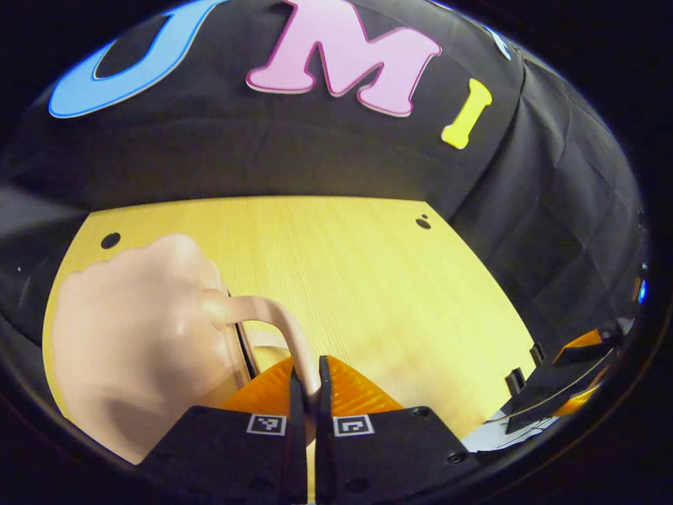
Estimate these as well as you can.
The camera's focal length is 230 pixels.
### In this picture, how far from the camera is the wooden table located at [356, 280]?
A: 18.0 inches
B: 8.9 inches
A

### Point [313, 391] — depth?
A: 3.5 inches
B: 5.7 inches
C: 15.1 inches
D: 9.3 inches
A

### how much further back is point [355, 246] compared to point [402, 318]
A: 4.6 inches
B: 1.5 inches
C: 2.6 inches
D: 8.0 inches
A

### Point [484, 197] further away than point [409, 401]?
A: No
B: Yes
B

### Is point [261, 129] in front of point [463, 183], as seen from the camera?
A: Yes
B: No
A

### how far away is point [409, 401] from the wooden table located at [356, 280]
A: 17.6 inches
B: 11.4 inches
B

